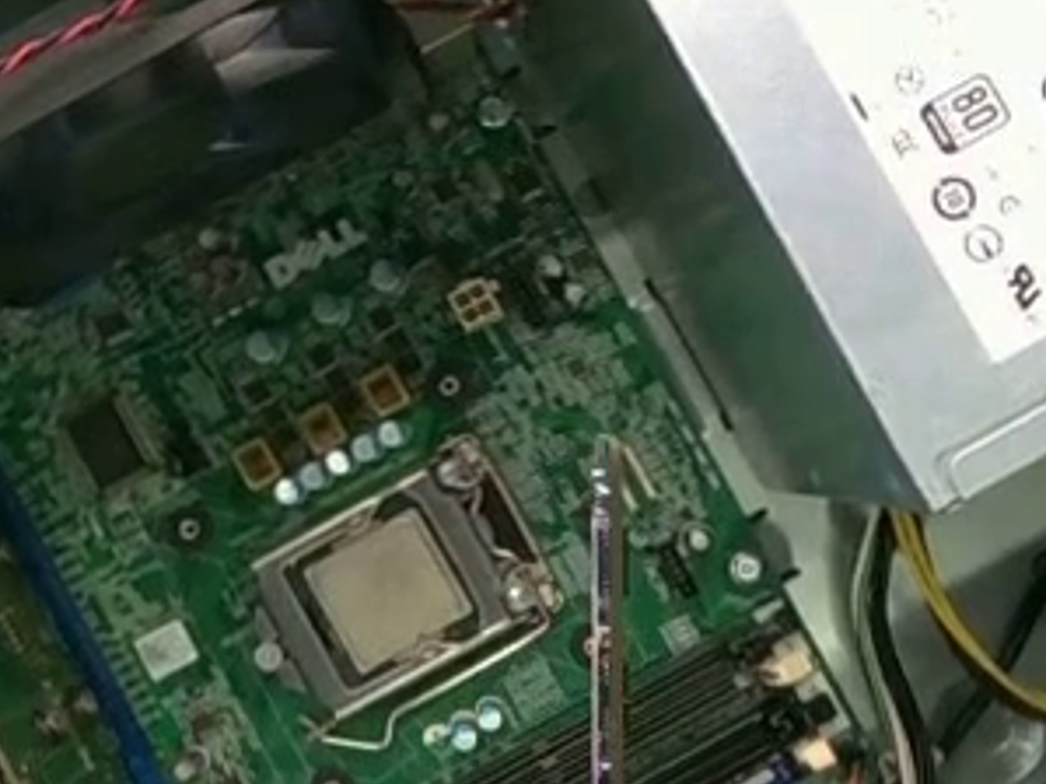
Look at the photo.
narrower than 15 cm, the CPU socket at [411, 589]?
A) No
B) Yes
B
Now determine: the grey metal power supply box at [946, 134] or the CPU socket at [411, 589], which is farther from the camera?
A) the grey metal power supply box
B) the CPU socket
B
